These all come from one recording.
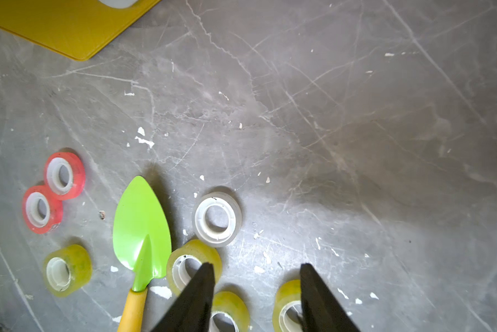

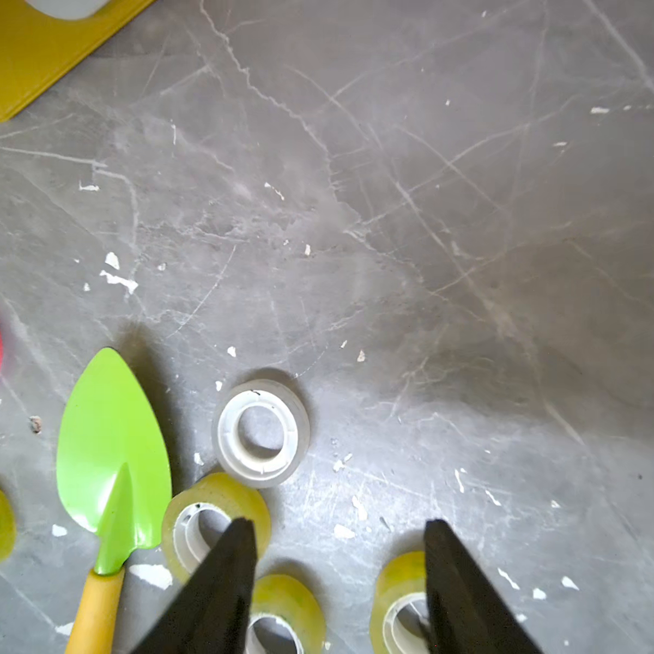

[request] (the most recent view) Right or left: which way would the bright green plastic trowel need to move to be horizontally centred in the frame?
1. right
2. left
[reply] 1. right
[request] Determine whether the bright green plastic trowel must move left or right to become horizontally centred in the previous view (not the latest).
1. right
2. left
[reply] 1. right
